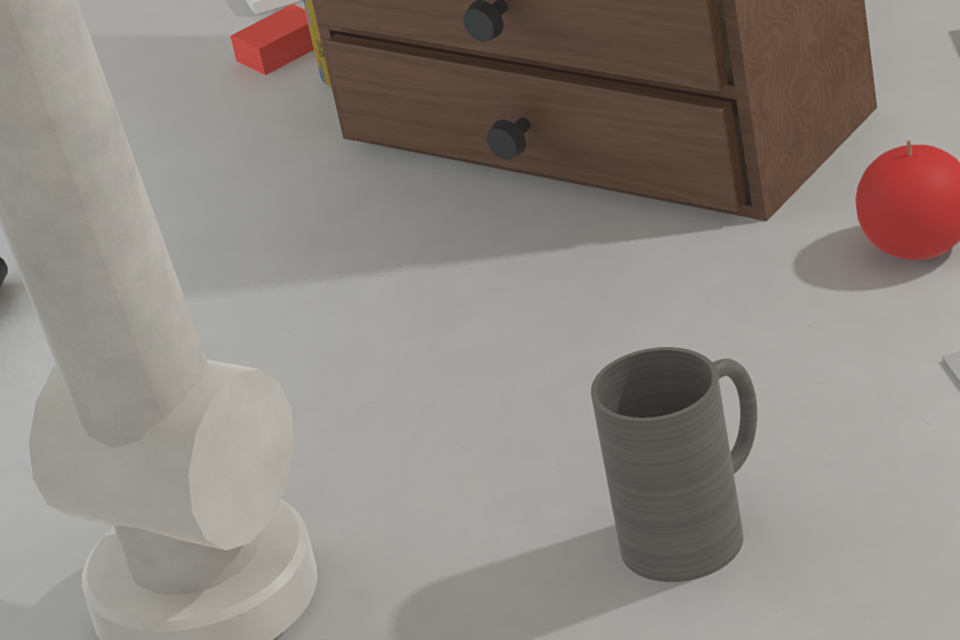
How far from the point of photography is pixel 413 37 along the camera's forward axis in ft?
6.92

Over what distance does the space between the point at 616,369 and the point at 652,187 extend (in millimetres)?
354

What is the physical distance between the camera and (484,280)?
2032 millimetres

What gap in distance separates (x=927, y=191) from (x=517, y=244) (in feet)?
0.95

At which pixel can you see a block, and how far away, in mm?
(273, 40), 2322 mm

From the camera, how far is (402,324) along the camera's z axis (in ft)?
6.58

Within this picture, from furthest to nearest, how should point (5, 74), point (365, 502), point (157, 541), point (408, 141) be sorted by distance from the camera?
point (408, 141) → point (365, 502) → point (157, 541) → point (5, 74)

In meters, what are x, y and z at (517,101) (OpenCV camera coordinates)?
(0.025, -0.147, 2.086)

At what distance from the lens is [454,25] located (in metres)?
2.08

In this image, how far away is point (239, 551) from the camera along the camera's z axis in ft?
5.73

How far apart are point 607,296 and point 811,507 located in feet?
0.90

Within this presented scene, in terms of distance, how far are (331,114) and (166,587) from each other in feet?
1.97

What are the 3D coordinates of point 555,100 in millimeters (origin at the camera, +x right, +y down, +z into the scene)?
(50, -146, 2066)

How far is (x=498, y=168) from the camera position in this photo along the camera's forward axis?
215.0 cm

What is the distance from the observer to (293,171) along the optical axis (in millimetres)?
2197

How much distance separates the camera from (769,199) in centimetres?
203.0

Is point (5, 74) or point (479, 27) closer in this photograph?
point (5, 74)

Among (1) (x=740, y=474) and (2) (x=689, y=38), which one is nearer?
(1) (x=740, y=474)
